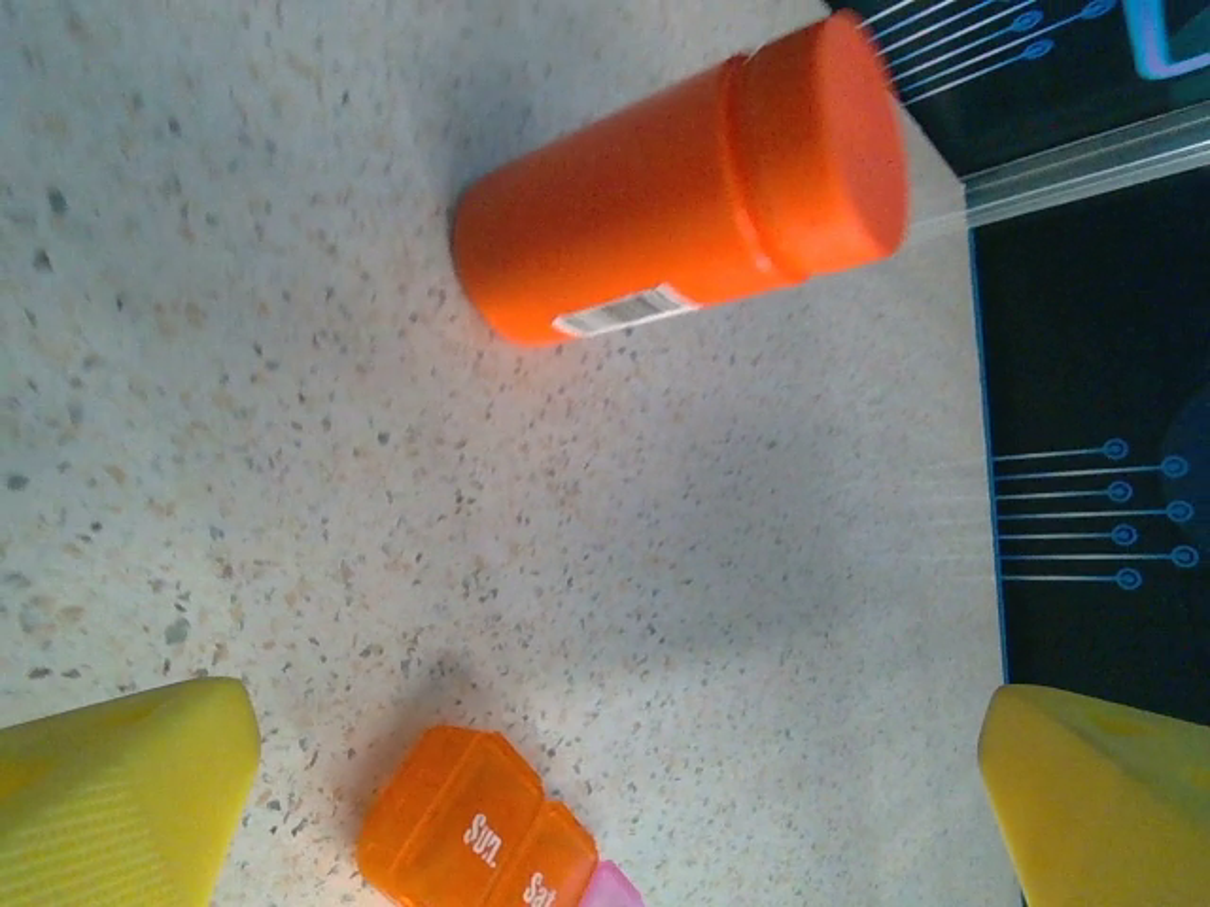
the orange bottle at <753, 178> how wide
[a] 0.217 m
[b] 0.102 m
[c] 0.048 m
[c] 0.048 m
